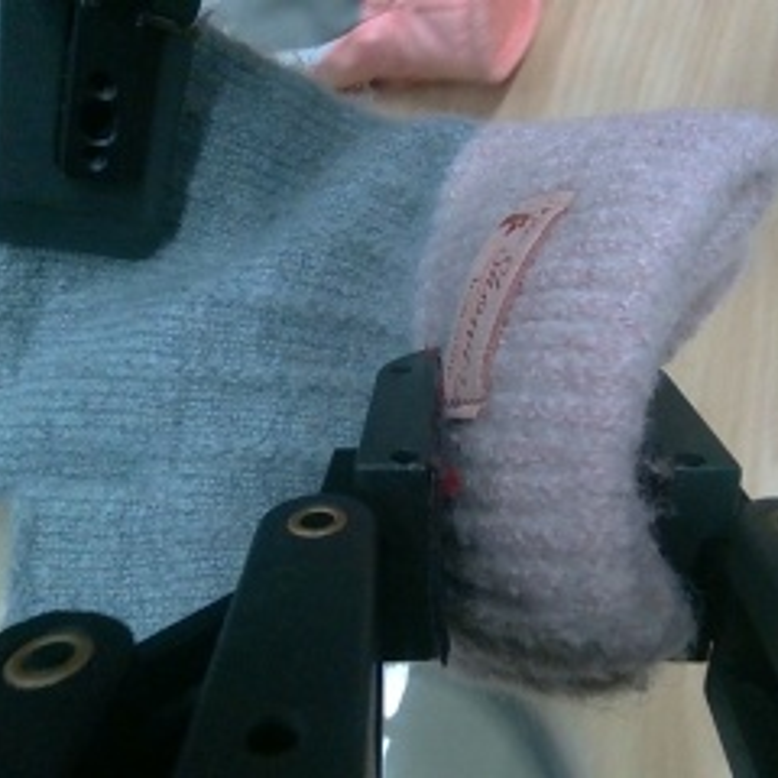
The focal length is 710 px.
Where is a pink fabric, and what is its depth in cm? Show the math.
Location: (419, 40)
Edge pixels: (335, 43), (526, 43)
Apparent size = 526 − 335 = 191 px
Physical size ≈ 8.2 cm
Depth = focal length × physical size / apparent size = 710 × 8.2 / 191 = 30.5 cm
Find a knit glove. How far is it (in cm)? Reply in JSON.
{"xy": [128, 397], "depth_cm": 11.7}
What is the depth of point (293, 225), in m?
0.133
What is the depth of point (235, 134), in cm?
13.8
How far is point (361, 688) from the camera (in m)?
0.051
